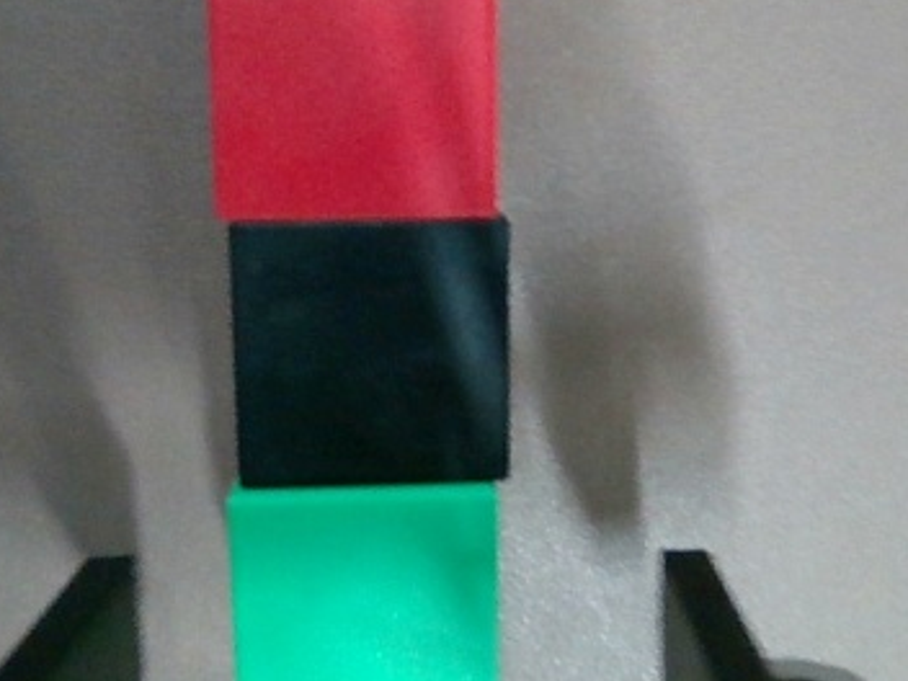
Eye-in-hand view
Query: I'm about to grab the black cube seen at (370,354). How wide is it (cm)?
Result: 3.5 cm.
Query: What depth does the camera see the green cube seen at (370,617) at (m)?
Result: 0.132 m.
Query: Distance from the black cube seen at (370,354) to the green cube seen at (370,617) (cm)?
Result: 3.6 cm.
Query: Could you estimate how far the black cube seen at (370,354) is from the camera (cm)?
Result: 12.9 cm.
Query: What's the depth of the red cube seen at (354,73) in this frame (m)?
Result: 0.122 m.
